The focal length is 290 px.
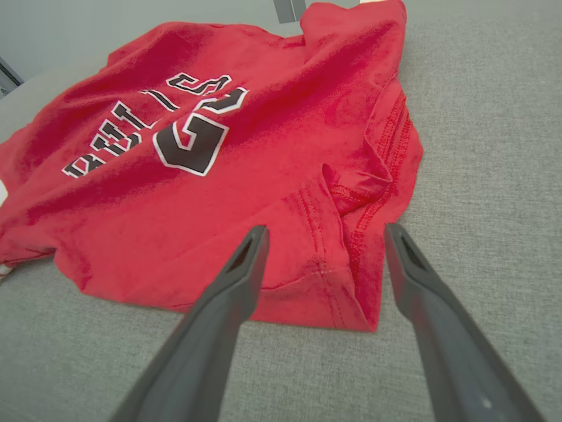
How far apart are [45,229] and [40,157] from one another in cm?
10.3

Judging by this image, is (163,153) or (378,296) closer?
(378,296)

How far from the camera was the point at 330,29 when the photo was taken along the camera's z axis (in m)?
0.230

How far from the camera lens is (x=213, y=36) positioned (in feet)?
1.016

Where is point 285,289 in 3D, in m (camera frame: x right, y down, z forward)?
(0.002, 0.038, 0.141)

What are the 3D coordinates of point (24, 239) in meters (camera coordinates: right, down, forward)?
(-0.179, 0.020, 0.217)

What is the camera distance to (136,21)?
810 mm

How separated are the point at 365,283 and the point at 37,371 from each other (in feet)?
0.702

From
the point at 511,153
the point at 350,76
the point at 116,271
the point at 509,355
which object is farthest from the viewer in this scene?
the point at 350,76

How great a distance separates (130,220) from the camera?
0.218 m

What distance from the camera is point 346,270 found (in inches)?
5.04

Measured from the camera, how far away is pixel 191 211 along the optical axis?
0.208 metres

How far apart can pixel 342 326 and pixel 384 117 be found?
13.2cm

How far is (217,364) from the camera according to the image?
6.7 cm

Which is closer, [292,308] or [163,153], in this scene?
[292,308]

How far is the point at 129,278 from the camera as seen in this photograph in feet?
0.618

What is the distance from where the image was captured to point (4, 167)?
29.6 cm

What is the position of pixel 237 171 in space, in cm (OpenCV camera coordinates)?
(-3.1, -2.8, 21.5)

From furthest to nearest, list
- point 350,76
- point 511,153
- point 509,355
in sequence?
point 350,76, point 511,153, point 509,355

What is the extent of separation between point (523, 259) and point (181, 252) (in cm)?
19.3

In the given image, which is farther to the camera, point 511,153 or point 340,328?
point 511,153

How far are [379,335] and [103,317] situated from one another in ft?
0.556
